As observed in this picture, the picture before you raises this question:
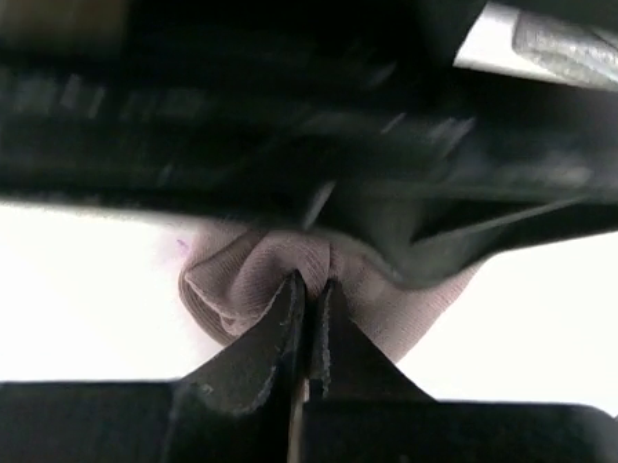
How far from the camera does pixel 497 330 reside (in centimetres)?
20.5

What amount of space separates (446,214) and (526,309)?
12.9cm

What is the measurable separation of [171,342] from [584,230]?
0.12m

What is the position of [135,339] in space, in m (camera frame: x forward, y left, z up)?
(0.161, 0.051, -0.032)

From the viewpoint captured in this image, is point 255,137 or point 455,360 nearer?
point 255,137

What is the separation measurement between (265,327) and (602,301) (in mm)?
175

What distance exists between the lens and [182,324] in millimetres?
165

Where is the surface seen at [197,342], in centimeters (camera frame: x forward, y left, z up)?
(16.7, 3.4, -3.4)

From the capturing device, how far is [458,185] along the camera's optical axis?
63 millimetres

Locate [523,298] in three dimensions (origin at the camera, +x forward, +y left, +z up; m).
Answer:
(0.206, -0.084, -0.026)

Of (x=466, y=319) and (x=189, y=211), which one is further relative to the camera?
(x=466, y=319)

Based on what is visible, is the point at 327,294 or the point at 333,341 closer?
the point at 333,341

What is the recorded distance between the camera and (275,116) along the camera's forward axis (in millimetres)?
48

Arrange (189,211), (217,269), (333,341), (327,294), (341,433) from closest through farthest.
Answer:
(341,433) < (189,211) < (333,341) < (327,294) < (217,269)

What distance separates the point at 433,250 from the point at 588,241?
0.13 meters

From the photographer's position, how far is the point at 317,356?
0.09 m

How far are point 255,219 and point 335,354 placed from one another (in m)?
0.04

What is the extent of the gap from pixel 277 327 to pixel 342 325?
0.042 feet

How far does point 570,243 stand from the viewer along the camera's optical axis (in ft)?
0.69

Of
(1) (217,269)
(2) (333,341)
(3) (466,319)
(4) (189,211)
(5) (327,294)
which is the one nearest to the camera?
(4) (189,211)

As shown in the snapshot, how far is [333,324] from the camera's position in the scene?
107 mm

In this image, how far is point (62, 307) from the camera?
153mm

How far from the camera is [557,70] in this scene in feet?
0.61
